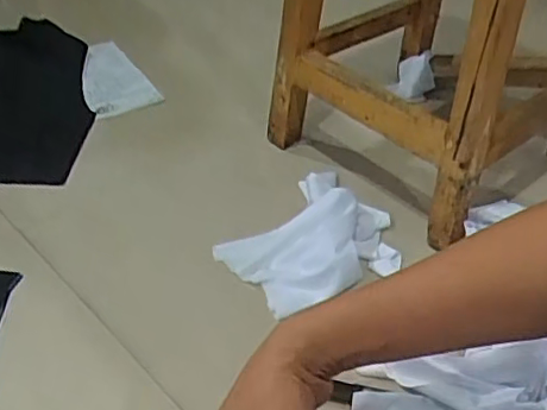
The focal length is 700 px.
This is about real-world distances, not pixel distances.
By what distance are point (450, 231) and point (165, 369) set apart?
1.083ft

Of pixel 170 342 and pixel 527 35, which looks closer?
pixel 170 342

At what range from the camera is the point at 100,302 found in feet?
2.351

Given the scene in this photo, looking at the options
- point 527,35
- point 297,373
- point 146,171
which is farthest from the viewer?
point 527,35

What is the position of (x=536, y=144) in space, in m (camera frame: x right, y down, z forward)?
(0.348, -0.080, 0.906)

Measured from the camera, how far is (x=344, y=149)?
0.903 meters

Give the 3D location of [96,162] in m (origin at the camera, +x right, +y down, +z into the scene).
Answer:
(-0.208, -0.050, 0.842)

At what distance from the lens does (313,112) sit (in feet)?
2.988

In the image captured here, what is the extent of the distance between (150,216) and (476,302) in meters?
0.472

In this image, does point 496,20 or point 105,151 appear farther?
point 105,151

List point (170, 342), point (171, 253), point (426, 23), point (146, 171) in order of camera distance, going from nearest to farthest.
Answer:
1. point (170, 342)
2. point (171, 253)
3. point (146, 171)
4. point (426, 23)

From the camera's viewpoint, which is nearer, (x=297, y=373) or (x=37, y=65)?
(x=297, y=373)

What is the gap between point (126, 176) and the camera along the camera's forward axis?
0.842 meters

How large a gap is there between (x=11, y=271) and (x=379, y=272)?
1.262ft

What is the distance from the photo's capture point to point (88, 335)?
26.85 inches

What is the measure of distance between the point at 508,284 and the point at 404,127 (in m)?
0.362

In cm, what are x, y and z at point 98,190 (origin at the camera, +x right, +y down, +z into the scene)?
(-20.3, -1.6, 82.7)

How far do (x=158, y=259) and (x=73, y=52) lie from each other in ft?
1.398

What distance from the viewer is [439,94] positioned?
39.20 inches

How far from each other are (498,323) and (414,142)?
36.4 cm

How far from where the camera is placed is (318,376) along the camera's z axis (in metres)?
0.456

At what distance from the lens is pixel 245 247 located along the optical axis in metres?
0.755

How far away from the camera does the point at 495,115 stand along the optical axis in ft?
2.224
